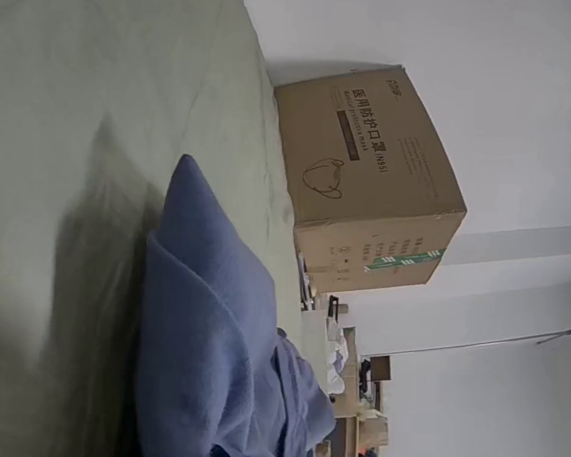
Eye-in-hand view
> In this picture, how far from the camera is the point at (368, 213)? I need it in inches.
37in from the camera.
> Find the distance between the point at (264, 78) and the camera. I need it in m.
It's roughly 0.84m from the lens.
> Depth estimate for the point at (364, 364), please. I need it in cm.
Roughly 269cm from the viewpoint.
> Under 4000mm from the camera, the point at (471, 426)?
yes
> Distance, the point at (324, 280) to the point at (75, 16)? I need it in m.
1.20m or so.
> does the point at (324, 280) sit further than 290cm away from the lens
no
